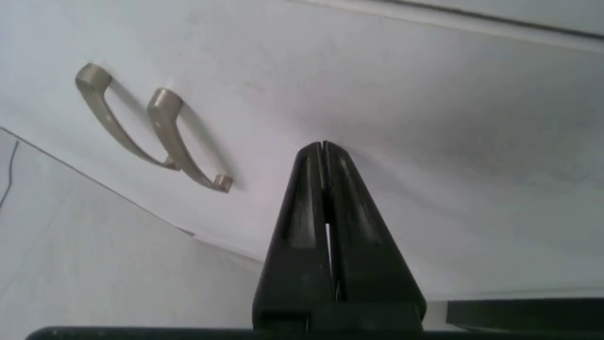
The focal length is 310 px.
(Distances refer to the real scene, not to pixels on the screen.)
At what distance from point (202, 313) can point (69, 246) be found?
0.532 metres

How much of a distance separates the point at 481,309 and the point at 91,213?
1218mm

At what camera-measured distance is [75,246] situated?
1.021 meters

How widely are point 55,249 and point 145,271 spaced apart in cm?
34.6

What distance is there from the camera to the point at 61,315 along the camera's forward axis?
3.005ft

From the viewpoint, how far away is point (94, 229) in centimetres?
104.2

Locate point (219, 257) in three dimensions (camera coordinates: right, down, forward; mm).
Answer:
(-251, 275, 954)

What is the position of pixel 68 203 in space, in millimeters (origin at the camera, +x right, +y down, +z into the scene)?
(-836, 126, 1100)

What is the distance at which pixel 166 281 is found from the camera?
0.937m

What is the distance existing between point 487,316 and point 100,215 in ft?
3.877

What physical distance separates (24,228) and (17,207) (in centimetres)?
10.2

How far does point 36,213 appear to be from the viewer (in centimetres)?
109.3

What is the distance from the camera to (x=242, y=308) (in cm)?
88.1

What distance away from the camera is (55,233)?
1.049 metres

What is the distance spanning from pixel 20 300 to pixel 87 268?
0.211 meters

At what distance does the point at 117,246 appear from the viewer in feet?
3.303

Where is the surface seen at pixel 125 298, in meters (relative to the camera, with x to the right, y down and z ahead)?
(-0.530, 0.395, 0.924)

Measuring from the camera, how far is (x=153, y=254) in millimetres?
981
